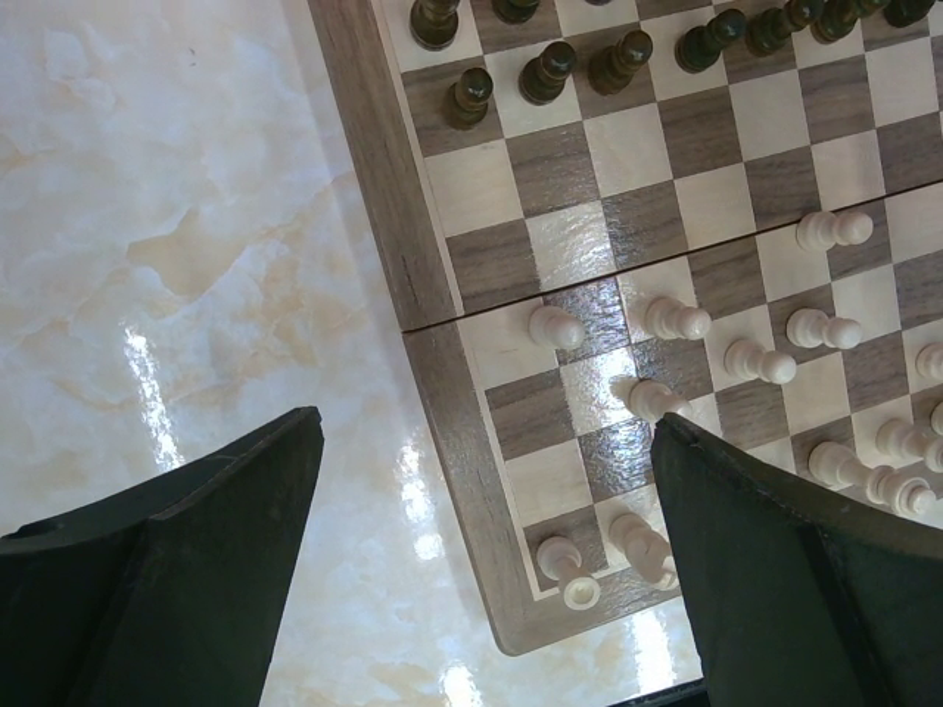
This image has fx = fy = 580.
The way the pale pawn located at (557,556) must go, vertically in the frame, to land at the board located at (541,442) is up.
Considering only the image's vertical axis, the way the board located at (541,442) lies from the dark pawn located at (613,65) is down.
